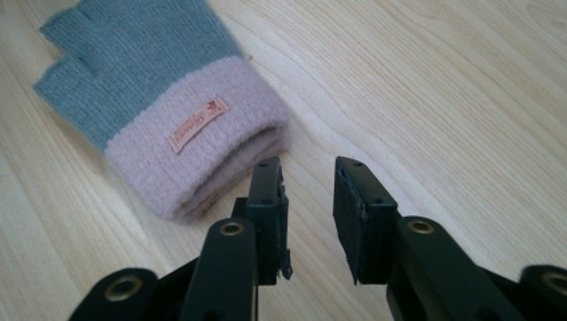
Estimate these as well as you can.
How far would I have to move to get from pixel (518, 294) to pixel (74, 58) in a straight line? Give it in cm. Approximately 21.1 cm
How far would I have to move to get from pixel (419, 88) to pixel (538, 111) in a straight line? Give it in cm. Approximately 7.6 cm
How far would I have to move to get from pixel (165, 293) to pixel (272, 28) in a straight line? Give it in cm. Approximately 17.8 cm
Could you figure out which of pixel (518, 294) and pixel (538, 111) is farther away? Pixel (538, 111)
Are the camera and pixel (74, 58) separated by more than 38 cm? Write 1 for yes and 0 for no. 0
quick q: pixel (419, 88) under 13 cm from the cam? Write 1 for yes and 0 for no. 0
Which one is farther, camera-wise: pixel (165, 293) or pixel (272, 28)? Pixel (272, 28)
Tell me the distance from the viewpoint to pixel (373, 252). Give it in cm. Approximately 7.6 cm
